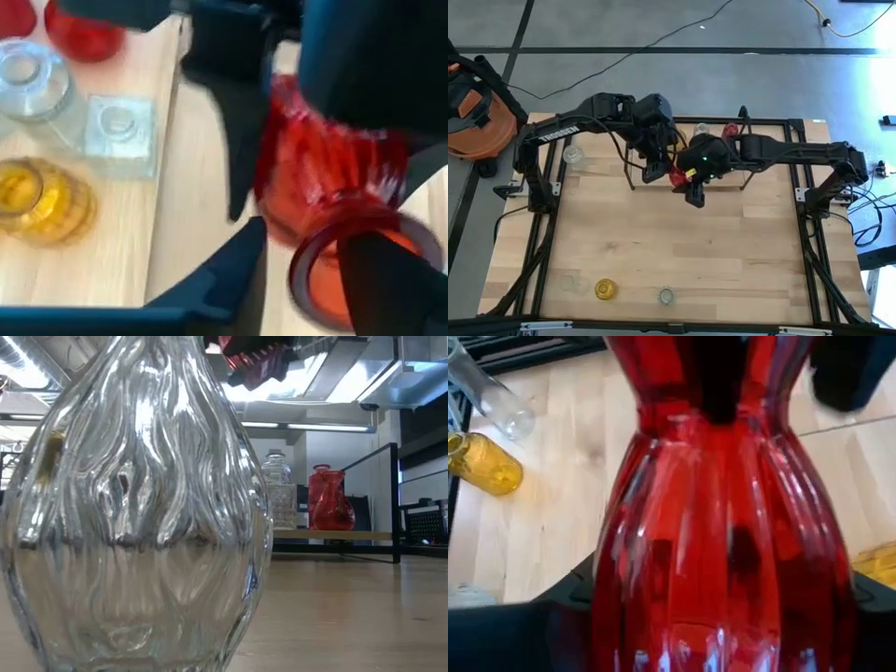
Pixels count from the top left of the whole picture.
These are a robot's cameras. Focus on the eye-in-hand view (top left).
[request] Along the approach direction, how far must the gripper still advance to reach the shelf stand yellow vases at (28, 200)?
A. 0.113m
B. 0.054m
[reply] A
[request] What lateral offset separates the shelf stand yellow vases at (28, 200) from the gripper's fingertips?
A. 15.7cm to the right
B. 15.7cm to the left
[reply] B
